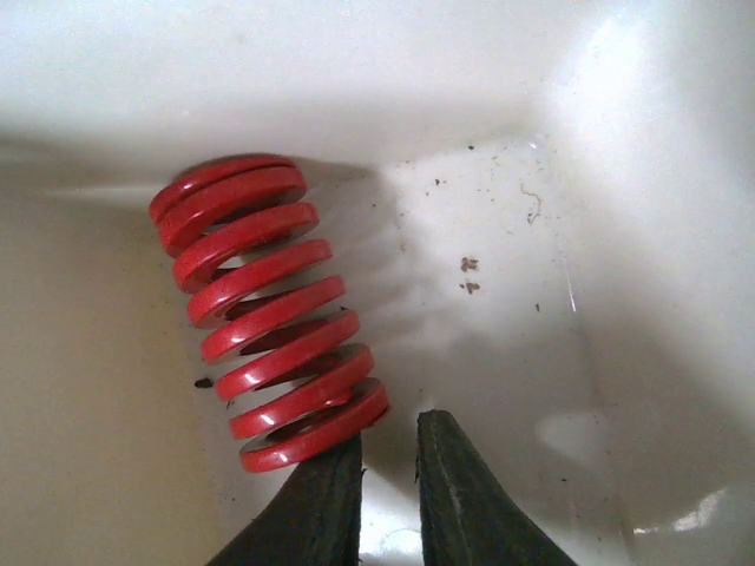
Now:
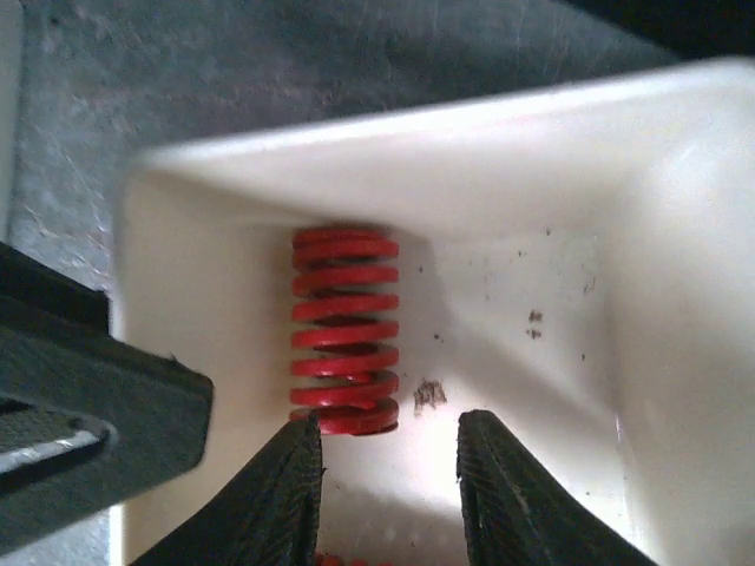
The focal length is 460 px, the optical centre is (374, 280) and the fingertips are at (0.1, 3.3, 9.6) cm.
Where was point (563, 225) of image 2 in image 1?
[488, 134]
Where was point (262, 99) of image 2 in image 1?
out of view
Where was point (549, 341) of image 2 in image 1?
[490, 293]
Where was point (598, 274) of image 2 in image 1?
[543, 194]
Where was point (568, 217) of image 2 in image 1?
[492, 122]
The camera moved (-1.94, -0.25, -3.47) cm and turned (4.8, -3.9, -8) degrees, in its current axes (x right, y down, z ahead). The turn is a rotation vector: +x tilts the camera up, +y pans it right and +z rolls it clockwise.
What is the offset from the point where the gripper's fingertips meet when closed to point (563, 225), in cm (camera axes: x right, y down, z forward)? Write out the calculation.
Same point in image 1: (488, 134)
Lens distortion: small
Corrected for the turn = (488, 134) rotated by (-4.8, 3.9, 8) degrees = (536, 192)
Parallax in y = 192 - 225 = -33 px
Pixels from centre = 192 - 280 = -88 px
Depth = (focal length * move down - pixels from centre * move ahead) / parallax = (460 * (-0.25) - (-88) * (-3.47)) / (-33) = (-115 - 305.36) / (-33) = -420.36 / (-33) = 12.7 cm
Right of the camera = (x - centre x) * depth / focal length = (563 - 374) * 12.7 / 460 = 5.2 cm
Down from the camera = (y - centre y) * depth / focal length = (225 - 280) * 12.7 / 460 = -1.5 cm
From the fingertips = (right, down, depth) - fingertips = (5.2, -1.5, 12.7) - (0.1, 3.3, 9.6) = (5.1, -4.8, 3.1) cm
Would the fingertips close on that exact spot? no
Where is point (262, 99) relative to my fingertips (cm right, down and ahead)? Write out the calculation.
Same point in image 1: out of view, so can't triangulate
Estimated depth: about 15.8 cm
Right of the camera = (x - centre x) * depth / focal length = (262 - 374) * 15.8 / 460 = -3.8 cm
Down from the camera = (y - centre y) * depth / focal length = (99 - 280) * 15.8 / 460 = -6.2 cm
From the fingertips = (right, down, depth) - fingertips = (-3.8, -6.2, 15.8) - (0.1, 3.3, 9.6) = (-3.9, -9.5, 6.2) cm
Would the fingertips close on that exact spot? no
